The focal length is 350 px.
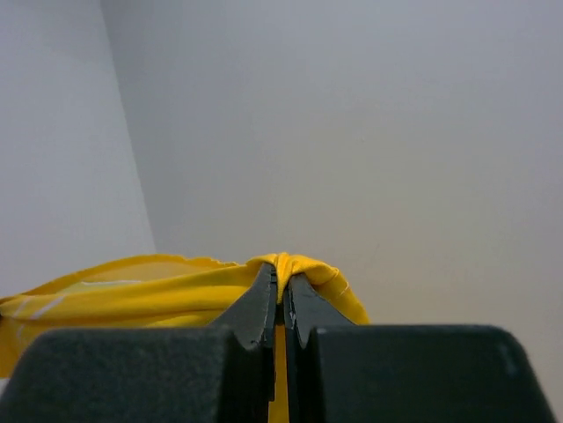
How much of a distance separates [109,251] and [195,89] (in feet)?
1.140

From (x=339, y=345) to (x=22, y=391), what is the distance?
0.029 meters

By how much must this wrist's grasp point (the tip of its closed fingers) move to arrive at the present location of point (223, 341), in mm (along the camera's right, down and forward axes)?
(-4, -11, -114)

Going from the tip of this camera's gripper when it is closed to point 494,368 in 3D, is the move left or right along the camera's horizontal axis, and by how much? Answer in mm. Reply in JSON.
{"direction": "right", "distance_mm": 21}

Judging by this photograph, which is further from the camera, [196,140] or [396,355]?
[196,140]

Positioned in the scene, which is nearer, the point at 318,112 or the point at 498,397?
the point at 498,397

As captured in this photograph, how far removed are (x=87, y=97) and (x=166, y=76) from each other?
15.3cm

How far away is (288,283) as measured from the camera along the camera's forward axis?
11.4 centimetres

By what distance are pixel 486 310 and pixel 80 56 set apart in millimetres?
815

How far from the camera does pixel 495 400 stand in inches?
1.17

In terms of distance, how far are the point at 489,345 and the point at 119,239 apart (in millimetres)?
737

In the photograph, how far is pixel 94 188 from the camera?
0.645 metres

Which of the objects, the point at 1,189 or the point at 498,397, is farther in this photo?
the point at 1,189

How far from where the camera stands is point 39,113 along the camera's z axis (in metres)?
0.570

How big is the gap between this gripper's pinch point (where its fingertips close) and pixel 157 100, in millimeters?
623

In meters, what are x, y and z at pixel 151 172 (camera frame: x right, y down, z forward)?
(-0.275, -0.085, 0.707)

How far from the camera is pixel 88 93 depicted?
2.113 feet

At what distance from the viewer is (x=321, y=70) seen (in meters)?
0.522

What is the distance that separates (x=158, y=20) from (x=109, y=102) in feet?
0.606

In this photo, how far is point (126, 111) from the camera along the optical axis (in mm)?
707

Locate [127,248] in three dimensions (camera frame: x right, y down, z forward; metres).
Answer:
(-0.320, 0.069, 0.695)

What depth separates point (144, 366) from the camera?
0.104ft

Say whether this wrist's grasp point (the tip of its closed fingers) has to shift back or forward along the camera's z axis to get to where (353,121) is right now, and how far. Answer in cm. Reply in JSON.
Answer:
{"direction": "forward", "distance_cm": 37.0}

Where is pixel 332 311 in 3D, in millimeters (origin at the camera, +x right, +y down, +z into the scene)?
(12, 25, 89)

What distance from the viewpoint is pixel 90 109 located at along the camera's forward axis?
645 millimetres
